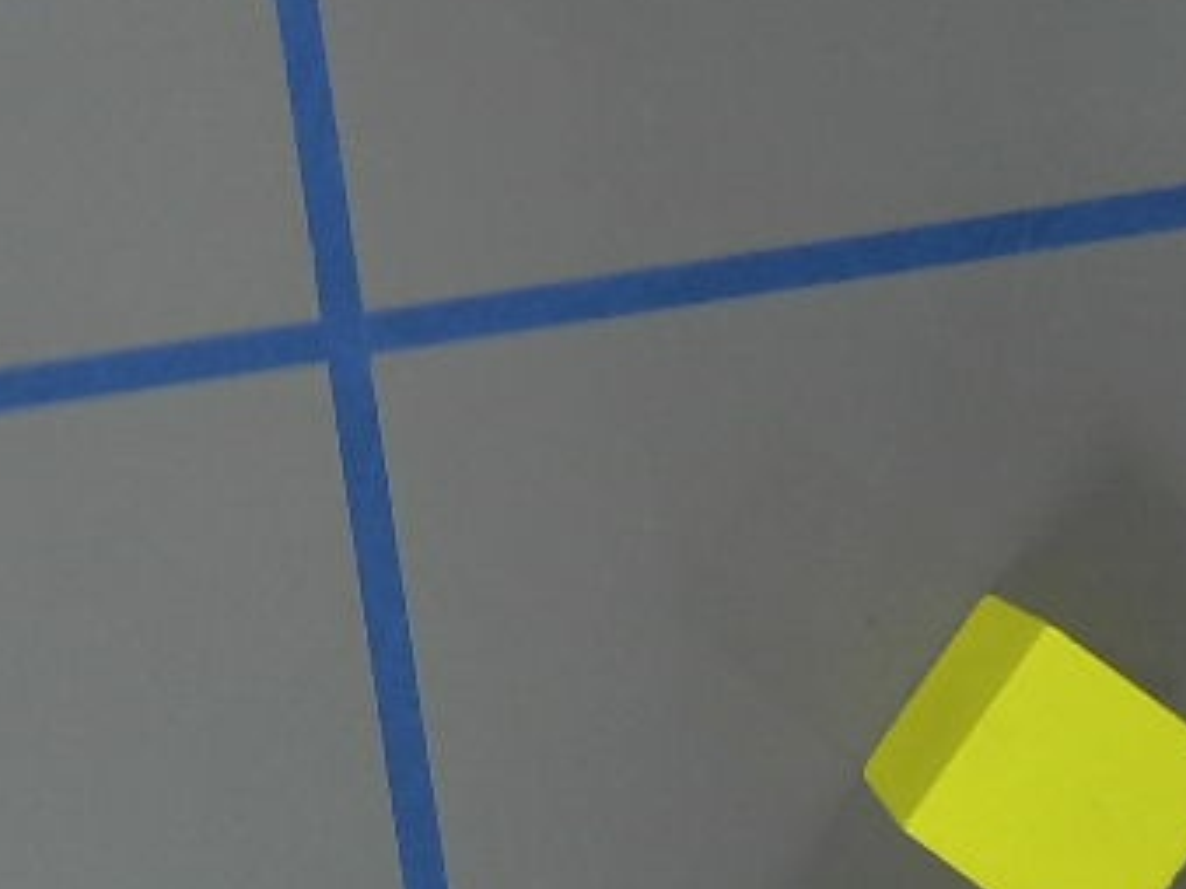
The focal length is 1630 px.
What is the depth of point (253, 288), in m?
0.384
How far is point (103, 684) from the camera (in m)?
0.381
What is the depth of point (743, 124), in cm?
38.3
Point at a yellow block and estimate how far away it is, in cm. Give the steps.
Pixel: (1030, 764)
Endpoints: (921, 687), (1176, 873)
Apparent span = √((1176 − 921)² + (873 − 687)²) = 316 px
Physical span ≈ 6.3 cm
Depth = focal length × physical span / apparent span = 1630 × 6.3 / 316 = 32.5 cm
